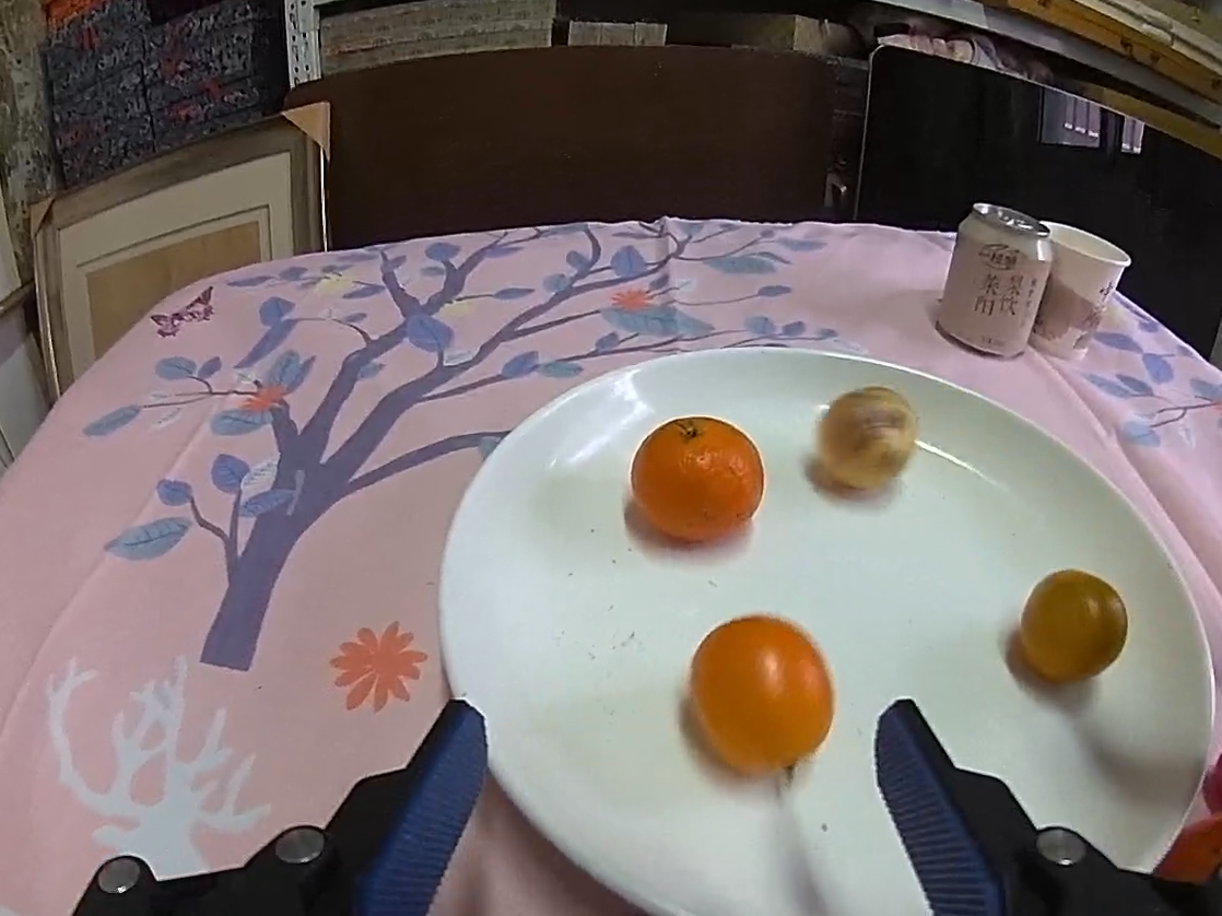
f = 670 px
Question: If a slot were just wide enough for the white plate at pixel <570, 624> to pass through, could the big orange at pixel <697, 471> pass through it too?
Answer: Yes.

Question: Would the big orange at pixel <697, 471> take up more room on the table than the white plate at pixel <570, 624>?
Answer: No.

